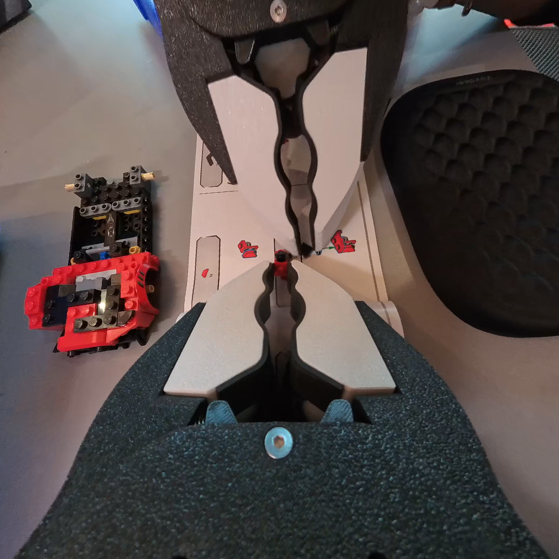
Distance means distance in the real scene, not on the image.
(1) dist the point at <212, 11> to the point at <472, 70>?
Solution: 224 mm.
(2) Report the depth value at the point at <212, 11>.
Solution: 83 mm.
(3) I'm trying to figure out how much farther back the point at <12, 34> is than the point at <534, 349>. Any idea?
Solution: 135 mm.
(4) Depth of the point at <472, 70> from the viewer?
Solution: 191 mm.
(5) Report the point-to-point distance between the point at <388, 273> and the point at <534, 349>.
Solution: 85 mm.
